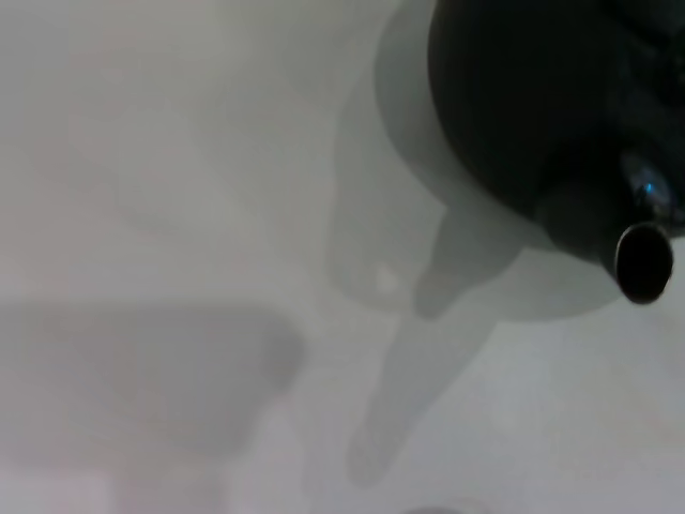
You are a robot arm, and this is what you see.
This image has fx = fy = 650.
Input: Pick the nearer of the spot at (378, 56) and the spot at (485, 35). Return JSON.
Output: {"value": "spot at (485, 35)"}
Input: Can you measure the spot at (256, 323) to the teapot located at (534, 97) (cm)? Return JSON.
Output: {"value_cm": 10.9}
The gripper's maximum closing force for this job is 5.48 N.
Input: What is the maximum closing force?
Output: The maximum closing force is 5.48 N.
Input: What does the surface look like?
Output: It is a plain, pale whitish-grey surface with shadows on it.
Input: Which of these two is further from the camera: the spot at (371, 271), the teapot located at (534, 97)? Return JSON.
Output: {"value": "spot at (371, 271)"}
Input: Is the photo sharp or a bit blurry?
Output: The photo is a bit blurry.
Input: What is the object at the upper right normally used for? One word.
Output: Pouring
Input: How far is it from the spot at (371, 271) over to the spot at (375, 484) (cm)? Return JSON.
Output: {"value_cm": 6.8}
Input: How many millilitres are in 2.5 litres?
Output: There are 2,500 millilitres in 2.5 litres.
